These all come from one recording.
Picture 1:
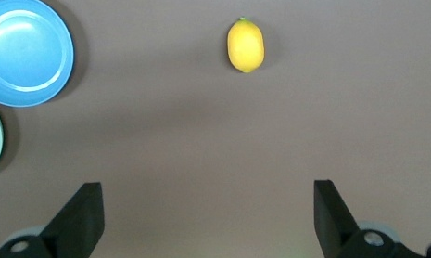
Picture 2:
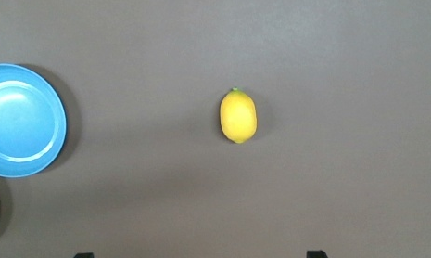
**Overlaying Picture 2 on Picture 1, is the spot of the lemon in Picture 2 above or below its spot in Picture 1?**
Below.

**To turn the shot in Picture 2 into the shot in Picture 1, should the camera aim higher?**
No.

